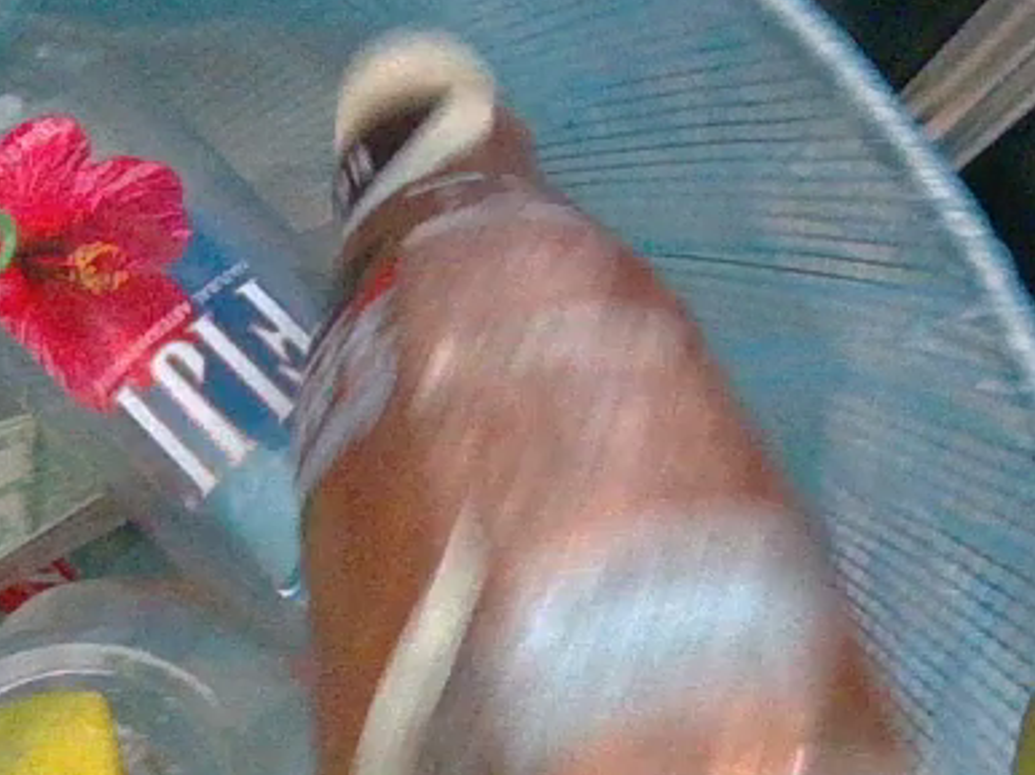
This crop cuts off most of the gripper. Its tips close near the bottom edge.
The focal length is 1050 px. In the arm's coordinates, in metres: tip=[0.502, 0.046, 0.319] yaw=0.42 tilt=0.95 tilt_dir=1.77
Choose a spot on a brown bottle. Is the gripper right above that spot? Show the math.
Brown bottle: at (548, 612)
Spot straight below the gripper: (527, 757)
Gap right in the image ≈ 0.002 m
Gap up in the image ≈ 0.014 m
Image right, in the arm's axes = (cos(yaw), sin(yaw)) = (cos(0.42), sin(0.42)) = (0.913, 0.408)
Image up, in the arm's axes = (-sin(yaw), cos(yaw)) = (-0.408, 0.913)
Move = gap right · image right + gap up · image up = 0.002 · (0.913, 0.408) + 0.014 · (-0.408, 0.913) = (-0.004, 0.014) m
Target = tip + move = (0.502, 0.046) + (-0.004, 0.014) = (0.498, 0.060) m
Length of the move = √((-0.004)² + 0.014²) = 0.015 m
Lined up (within 0.02 m)? 0.015 < 0.02, so yes
